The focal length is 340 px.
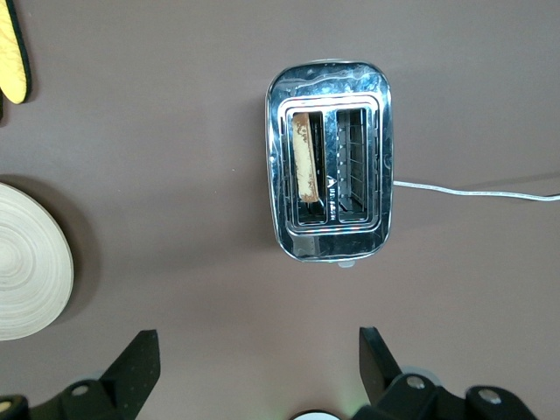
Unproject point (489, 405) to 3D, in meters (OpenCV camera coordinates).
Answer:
(0.057, 0.053, 0.092)

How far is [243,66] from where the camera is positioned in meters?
0.552

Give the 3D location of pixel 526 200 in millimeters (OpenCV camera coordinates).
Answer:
(439, -19, 603)

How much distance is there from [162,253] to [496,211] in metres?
0.616

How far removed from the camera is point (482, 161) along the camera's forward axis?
58.7 cm

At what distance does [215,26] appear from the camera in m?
0.538

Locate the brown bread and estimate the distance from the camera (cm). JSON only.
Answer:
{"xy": [302, 157], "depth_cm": 41.3}

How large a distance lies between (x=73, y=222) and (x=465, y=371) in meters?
0.820

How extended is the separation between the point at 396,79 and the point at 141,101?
427mm

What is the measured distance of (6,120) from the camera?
0.571m

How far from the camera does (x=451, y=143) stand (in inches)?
22.87

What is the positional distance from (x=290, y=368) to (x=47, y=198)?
0.564 metres

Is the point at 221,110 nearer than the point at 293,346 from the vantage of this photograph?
Yes

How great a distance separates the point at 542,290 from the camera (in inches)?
25.32

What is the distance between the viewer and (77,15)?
0.534 metres

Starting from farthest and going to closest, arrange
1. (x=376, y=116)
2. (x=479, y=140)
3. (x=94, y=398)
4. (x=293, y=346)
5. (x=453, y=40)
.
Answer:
(x=293, y=346) > (x=479, y=140) > (x=453, y=40) > (x=376, y=116) > (x=94, y=398)

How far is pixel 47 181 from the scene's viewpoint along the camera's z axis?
598 mm

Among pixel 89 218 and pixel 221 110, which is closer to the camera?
pixel 221 110
